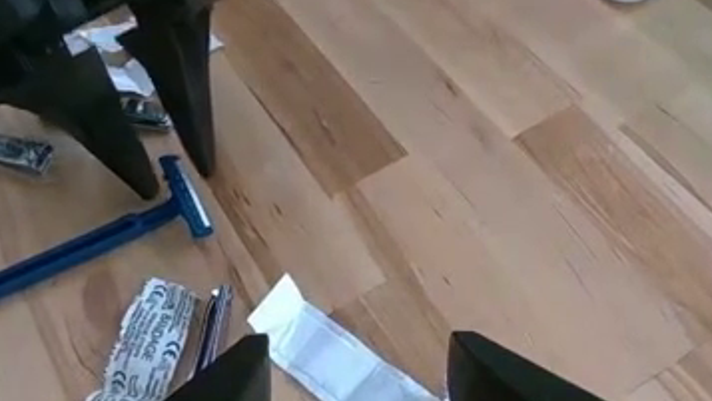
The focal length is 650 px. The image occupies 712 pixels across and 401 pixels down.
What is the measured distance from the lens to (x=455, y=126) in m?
0.32

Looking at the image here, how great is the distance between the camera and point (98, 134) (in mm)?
275

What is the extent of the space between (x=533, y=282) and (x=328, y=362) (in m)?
0.09

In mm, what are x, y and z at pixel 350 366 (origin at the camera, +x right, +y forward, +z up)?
(-3, 249, -65)

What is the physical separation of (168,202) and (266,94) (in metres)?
0.08

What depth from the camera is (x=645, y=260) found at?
0.890ft

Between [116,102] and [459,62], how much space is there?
0.557 feet

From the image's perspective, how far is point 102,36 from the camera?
348mm

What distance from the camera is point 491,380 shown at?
0.282 feet

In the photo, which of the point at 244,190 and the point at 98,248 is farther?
the point at 244,190

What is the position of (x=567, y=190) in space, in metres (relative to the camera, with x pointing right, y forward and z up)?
(0.092, 0.293, 0.004)

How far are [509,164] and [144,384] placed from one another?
18.5 cm

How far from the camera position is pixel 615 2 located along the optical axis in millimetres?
356

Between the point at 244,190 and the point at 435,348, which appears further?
the point at 244,190

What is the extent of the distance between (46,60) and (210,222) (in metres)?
0.10

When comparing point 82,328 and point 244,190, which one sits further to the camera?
point 244,190

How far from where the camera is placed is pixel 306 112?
32.5 centimetres

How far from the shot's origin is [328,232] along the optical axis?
286 mm

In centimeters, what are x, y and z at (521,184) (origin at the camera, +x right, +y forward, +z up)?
(7.3, 29.5, 0.7)

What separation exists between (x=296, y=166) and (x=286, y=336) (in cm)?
8.7

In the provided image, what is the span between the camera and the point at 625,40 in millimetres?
341

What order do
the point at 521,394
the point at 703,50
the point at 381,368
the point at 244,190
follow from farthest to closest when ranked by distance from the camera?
the point at 703,50 → the point at 244,190 → the point at 381,368 → the point at 521,394

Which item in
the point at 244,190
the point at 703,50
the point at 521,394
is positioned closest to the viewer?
the point at 521,394
